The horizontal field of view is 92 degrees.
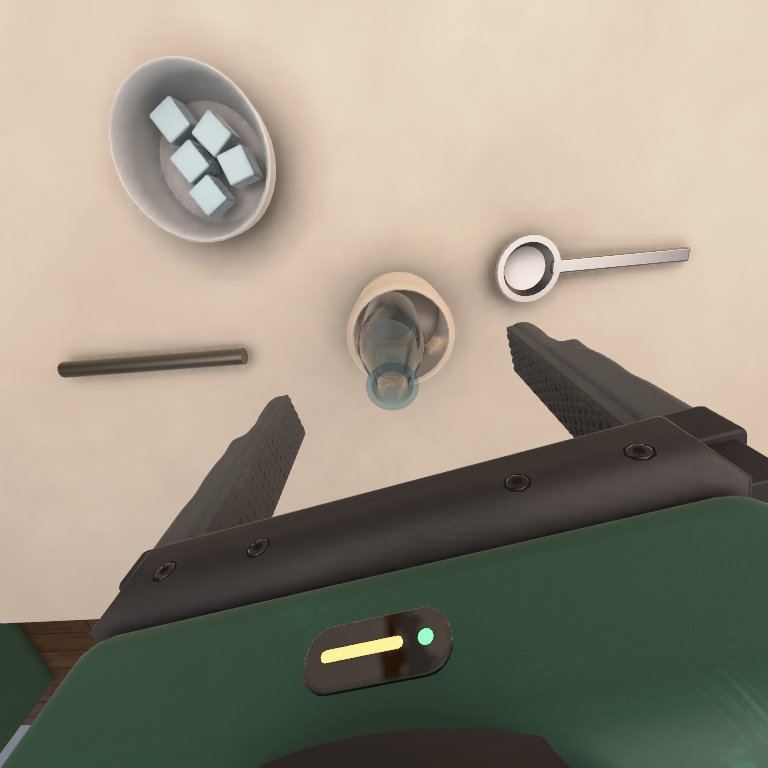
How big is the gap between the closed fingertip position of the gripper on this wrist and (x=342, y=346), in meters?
0.184

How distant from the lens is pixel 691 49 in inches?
10.58

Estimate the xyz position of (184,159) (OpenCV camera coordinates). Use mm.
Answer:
(-149, -168, 277)

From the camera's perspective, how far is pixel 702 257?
12.76 inches

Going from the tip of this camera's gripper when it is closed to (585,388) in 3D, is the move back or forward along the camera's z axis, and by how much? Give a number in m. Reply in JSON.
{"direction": "back", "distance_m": 0.080}

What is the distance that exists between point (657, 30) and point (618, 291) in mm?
184

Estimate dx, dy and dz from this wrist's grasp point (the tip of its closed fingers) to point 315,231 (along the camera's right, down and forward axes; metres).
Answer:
(-0.067, -0.131, 0.134)

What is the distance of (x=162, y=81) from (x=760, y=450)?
645mm

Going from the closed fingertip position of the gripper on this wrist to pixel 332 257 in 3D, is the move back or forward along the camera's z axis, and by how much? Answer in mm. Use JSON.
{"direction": "forward", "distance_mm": 142}

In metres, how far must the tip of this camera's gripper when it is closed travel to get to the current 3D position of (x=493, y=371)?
0.209

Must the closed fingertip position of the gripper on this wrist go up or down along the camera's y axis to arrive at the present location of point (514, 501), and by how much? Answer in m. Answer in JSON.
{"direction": "down", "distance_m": 0.020}

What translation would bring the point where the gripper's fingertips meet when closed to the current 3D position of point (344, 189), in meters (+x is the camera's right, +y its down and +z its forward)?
(-0.041, -0.160, 0.121)

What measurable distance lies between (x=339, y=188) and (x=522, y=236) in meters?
0.155

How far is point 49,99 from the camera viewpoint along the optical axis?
0.936 feet

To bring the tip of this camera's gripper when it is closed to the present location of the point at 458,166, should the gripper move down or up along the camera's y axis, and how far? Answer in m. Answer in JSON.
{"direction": "up", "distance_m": 0.175}

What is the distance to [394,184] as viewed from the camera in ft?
1.001

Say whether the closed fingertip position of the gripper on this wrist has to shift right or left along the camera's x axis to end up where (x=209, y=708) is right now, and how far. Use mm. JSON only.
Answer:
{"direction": "left", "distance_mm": 30}

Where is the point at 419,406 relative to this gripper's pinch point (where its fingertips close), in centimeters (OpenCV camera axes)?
(2.9, 2.4, 19.9)

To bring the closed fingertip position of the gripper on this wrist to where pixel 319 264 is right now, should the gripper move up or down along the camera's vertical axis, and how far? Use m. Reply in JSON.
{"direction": "up", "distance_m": 0.106}

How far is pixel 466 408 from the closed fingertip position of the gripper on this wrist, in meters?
0.215
